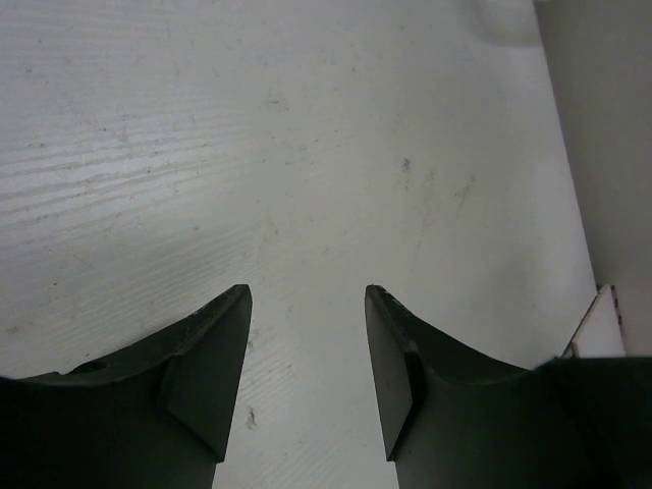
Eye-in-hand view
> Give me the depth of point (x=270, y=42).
Looking through the camera, point (x=270, y=42) is about 21.4 centimetres away.
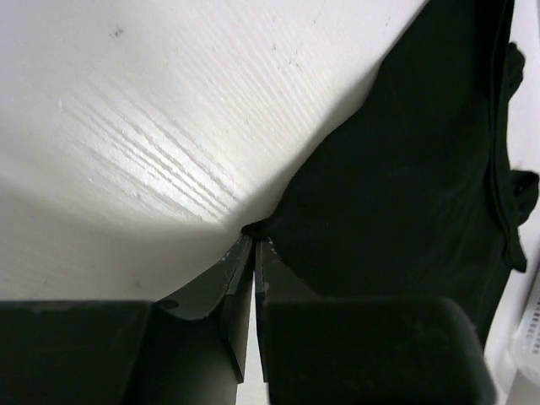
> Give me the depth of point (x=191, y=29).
Looking through the camera, point (x=191, y=29) is about 11.9 centimetres away.
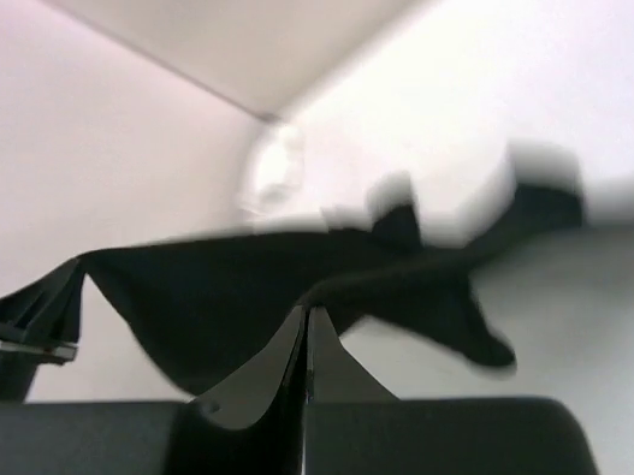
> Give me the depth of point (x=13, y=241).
Looking through the camera, point (x=13, y=241) is about 75.0 centimetres away.
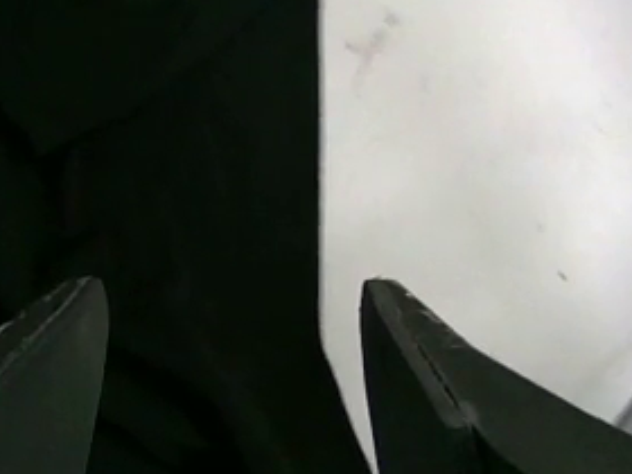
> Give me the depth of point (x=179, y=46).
Looking through the camera, point (x=179, y=46) is about 30.3 centimetres away.
